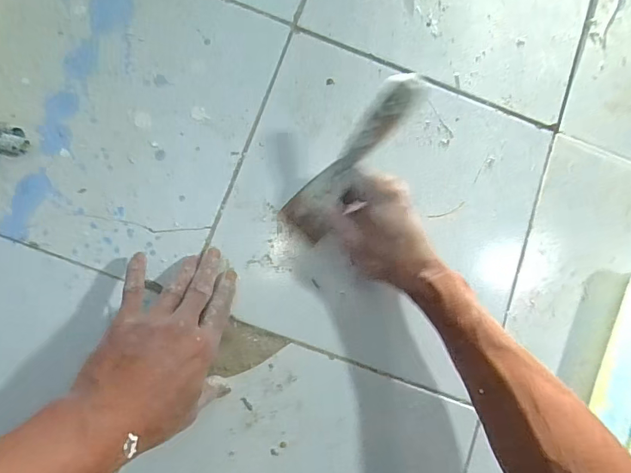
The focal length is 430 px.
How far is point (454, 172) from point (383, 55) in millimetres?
144

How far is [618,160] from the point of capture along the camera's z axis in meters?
0.47

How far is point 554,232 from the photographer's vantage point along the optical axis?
1.498 ft

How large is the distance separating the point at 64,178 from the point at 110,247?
7.8 centimetres

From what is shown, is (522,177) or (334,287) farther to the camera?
(522,177)

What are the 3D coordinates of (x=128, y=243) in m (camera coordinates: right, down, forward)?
(-0.174, 0.007, 0.398)

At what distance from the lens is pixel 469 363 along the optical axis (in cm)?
32.8

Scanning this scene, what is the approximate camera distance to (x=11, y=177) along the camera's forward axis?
0.39m

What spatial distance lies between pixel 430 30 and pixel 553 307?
0.32 metres

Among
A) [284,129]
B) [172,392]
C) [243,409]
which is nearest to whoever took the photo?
[172,392]

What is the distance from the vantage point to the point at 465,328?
326 mm

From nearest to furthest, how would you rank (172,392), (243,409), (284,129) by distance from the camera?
(172,392) < (243,409) < (284,129)

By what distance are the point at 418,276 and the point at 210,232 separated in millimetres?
197

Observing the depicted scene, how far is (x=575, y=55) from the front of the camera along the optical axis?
19.19 inches

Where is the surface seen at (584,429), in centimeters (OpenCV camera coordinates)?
(17.9, 12.8, 28.9)

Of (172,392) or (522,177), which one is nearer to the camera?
(172,392)

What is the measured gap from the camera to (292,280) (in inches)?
16.22

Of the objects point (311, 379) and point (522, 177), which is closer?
point (311, 379)

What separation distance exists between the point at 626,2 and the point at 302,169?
432mm

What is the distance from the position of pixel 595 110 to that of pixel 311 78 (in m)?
0.31

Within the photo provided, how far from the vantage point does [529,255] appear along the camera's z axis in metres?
0.45

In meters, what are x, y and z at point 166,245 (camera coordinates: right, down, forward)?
(-0.140, 0.009, 0.402)

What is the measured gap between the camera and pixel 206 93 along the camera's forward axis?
427mm
